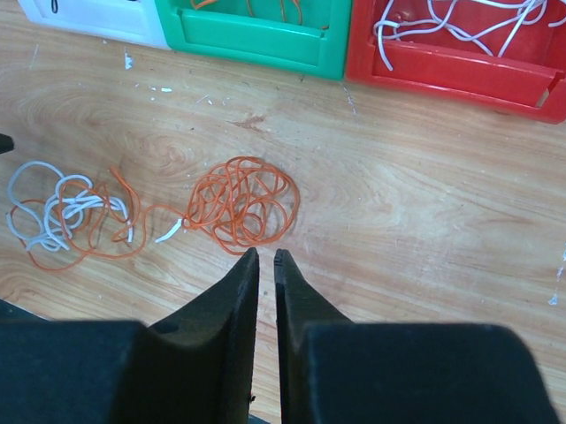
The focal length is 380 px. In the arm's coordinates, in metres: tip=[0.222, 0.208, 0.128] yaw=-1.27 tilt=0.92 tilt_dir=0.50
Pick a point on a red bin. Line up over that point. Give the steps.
Red bin: pixel (533, 83)
Going straight down, the gripper lands at: (318, 242)
Offset right in the picture ≈ 0.117 m
Offset up in the picture ≈ 0.084 m
Picture right, in the arm's axes = (cos(yaw), sin(yaw)) = (cos(-1.27), sin(-1.27)) = (0.296, -0.955)
Picture up, in the arm's axes = (-sin(yaw), cos(yaw)) = (0.955, 0.296)
Move = offset right × picture right + offset up × picture up = 0.117 × (0.296, -0.955) + 0.084 × (0.955, 0.296) = (0.115, -0.087) m
Goal = tip + move = (0.222, 0.208) + (0.115, -0.087) = (0.337, 0.121) m
Length of the move = √(0.115² + (-0.087)²) = 0.144 m
Lined up before moving (within 0.02 m)? 0.144 ≥ 0.02, so no
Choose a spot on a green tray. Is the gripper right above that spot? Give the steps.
Green tray: pixel (216, 30)
Going straight down, the gripper lands at: (318, 242)
Offset right in the picture ≈ -0.056 m
Offset up in the picture ≈ 0.131 m
Picture right, in the arm's axes = (cos(yaw), sin(yaw)) = (cos(-1.27), sin(-1.27)) = (0.296, -0.955)
Picture up, in the arm's axes = (-sin(yaw), cos(yaw)) = (0.955, 0.296)
Move = offset right × picture right + offset up × picture up = -0.056 × (0.296, -0.955) + 0.131 × (0.955, 0.296) = (0.109, 0.092) m
Goal = tip + move = (0.222, 0.208) + (0.109, 0.092) = (0.331, 0.300) m
Length of the move = √(0.109² + 0.092²) = 0.143 m
Lined up (within 0.02 m)? 0.143 ≥ 0.02, so no
